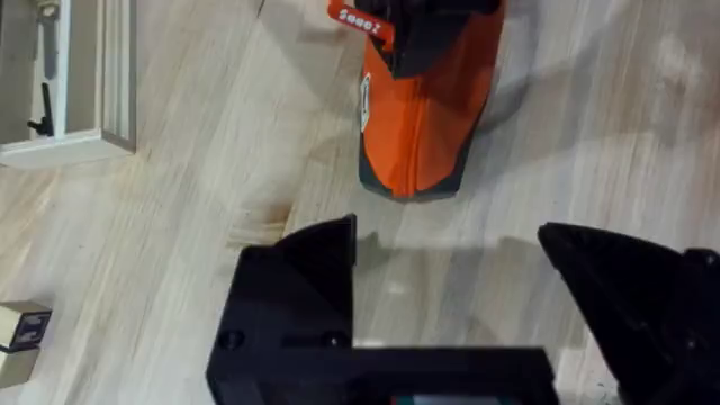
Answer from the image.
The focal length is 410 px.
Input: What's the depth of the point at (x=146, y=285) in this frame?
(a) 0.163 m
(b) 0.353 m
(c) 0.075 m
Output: b
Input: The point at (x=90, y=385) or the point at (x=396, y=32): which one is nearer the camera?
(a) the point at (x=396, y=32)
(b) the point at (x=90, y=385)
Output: a
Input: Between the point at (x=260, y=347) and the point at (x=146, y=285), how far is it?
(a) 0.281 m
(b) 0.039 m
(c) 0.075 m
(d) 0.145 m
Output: a
